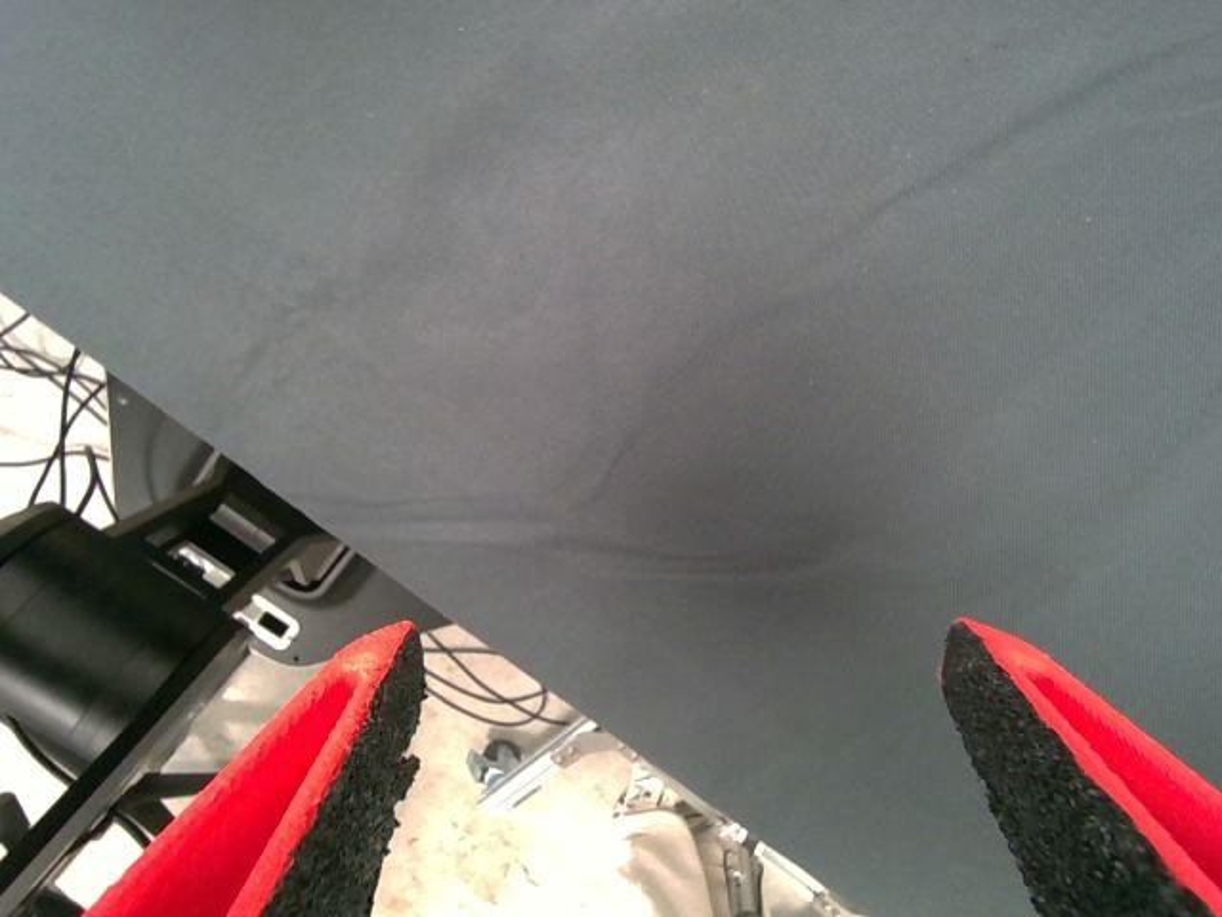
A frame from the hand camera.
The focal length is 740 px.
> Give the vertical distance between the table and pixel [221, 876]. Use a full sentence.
Pixel [221, 876] is 18.7 cm above the table.
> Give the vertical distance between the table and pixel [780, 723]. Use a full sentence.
Measured up from the table, pixel [780, 723] is at 0.0 cm.
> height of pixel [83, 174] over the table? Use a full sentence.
Pixel [83, 174] is 0.0 cm above the table.
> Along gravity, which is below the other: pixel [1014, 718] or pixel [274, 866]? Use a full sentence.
The one that's lower is pixel [1014, 718].
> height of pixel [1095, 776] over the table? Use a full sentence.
Measured up from the table, pixel [1095, 776] is at 17.5 cm.
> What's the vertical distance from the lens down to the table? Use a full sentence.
The lens's height over the table is 23.1 cm.
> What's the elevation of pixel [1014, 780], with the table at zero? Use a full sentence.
Relative to the table, the height of pixel [1014, 780] is 16.5 cm.
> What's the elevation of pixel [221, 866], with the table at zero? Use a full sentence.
Pixel [221, 866] is 18.6 cm above the table.
